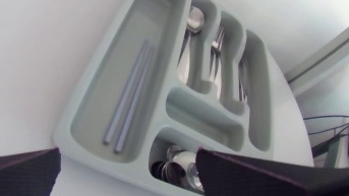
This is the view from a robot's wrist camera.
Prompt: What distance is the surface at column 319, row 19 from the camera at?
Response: Approx. 665 millimeters

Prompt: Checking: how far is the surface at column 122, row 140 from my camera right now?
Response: Approx. 242 millimeters

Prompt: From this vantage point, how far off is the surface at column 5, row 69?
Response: Approx. 203 millimeters

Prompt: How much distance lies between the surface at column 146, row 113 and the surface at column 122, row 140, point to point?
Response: Approx. 40 millimeters

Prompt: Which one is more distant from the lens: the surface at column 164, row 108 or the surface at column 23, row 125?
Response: The surface at column 164, row 108

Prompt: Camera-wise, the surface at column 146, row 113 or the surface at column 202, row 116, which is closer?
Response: The surface at column 146, row 113

